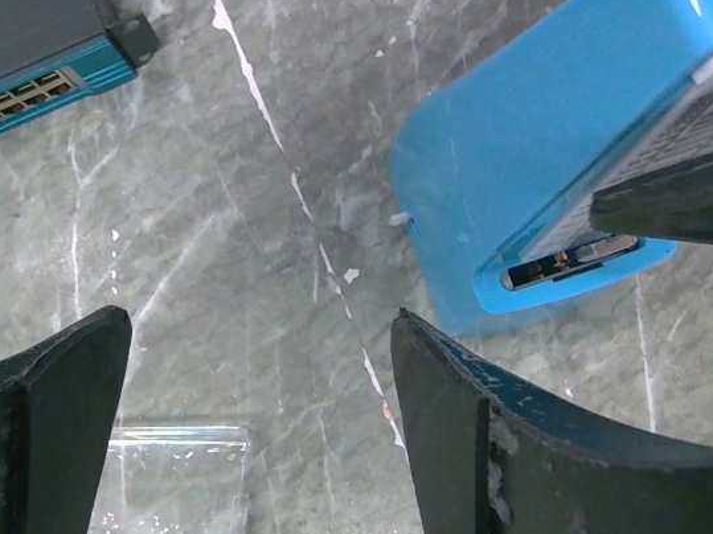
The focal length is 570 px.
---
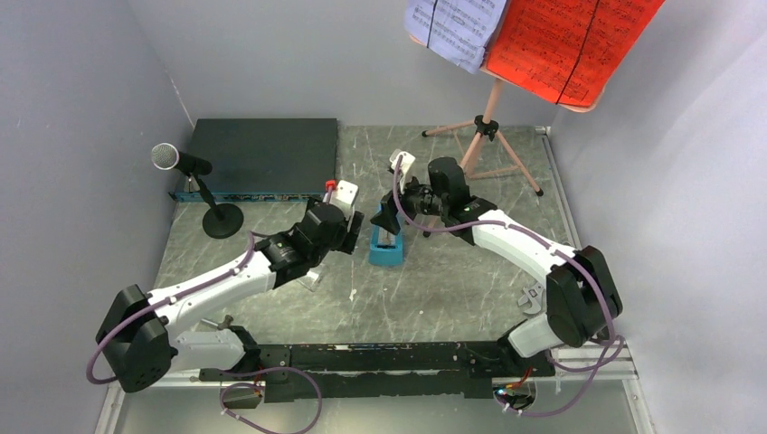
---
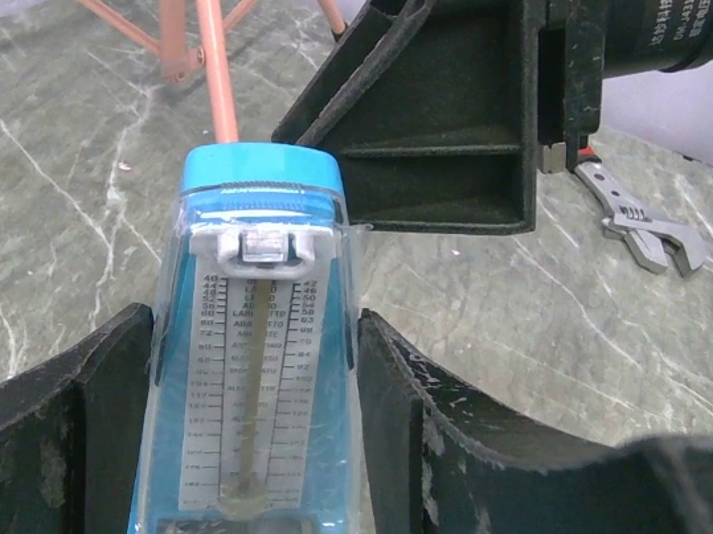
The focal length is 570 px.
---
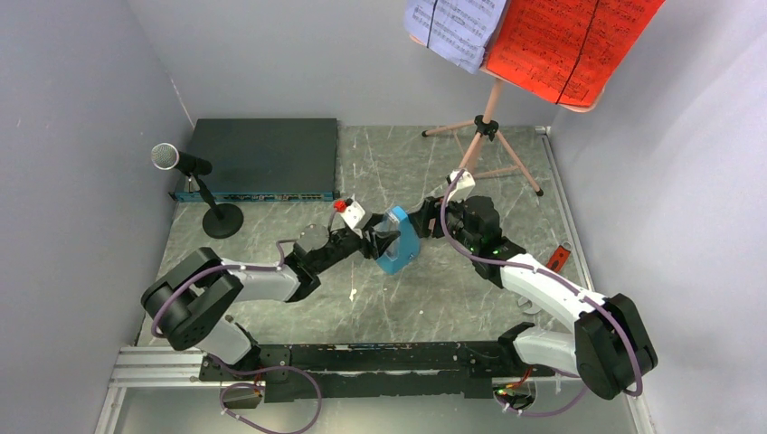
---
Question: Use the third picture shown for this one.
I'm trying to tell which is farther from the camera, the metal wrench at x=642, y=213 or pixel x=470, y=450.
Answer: The metal wrench at x=642, y=213.

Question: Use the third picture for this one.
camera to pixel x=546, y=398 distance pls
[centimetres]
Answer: Around 35.1 cm.

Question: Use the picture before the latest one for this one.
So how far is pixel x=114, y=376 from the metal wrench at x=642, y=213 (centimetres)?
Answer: Around 46.1 cm.

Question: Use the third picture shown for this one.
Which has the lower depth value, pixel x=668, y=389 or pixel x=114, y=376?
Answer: Pixel x=114, y=376.

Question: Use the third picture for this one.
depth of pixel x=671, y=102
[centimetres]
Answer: Around 58.9 cm.

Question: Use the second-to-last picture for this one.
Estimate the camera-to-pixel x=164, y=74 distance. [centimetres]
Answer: Around 42.2 cm.

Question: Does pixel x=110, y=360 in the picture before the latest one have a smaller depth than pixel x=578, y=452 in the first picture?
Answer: No.

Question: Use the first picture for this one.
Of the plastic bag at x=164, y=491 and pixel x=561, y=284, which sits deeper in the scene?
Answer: The plastic bag at x=164, y=491.

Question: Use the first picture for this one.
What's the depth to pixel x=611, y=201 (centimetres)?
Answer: Around 11.7 cm.

